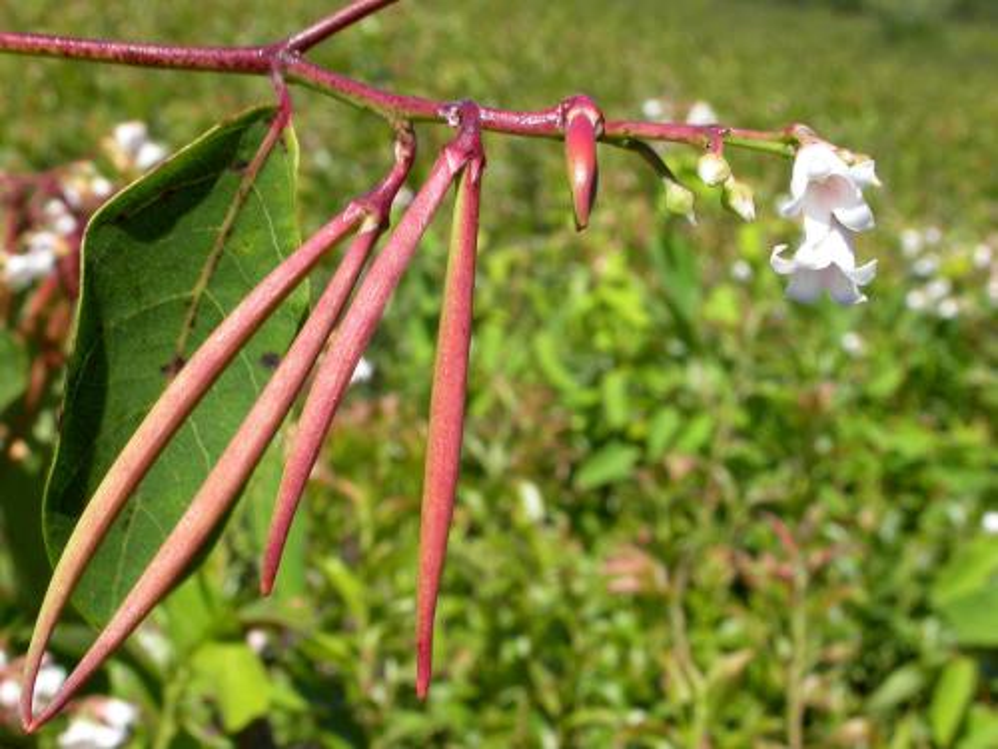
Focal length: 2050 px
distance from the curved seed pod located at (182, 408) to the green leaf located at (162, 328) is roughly 5.0 cm
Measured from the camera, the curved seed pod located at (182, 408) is 20.4 cm away.
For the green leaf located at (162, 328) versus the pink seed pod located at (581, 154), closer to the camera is the pink seed pod.
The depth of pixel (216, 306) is 25.5 cm.
